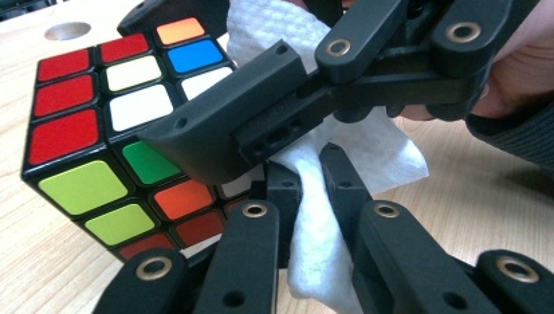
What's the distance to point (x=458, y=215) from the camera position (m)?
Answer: 0.187 m.
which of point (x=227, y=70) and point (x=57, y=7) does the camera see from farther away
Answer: Point (x=57, y=7).
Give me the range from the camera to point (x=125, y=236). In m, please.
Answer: 0.076 m.
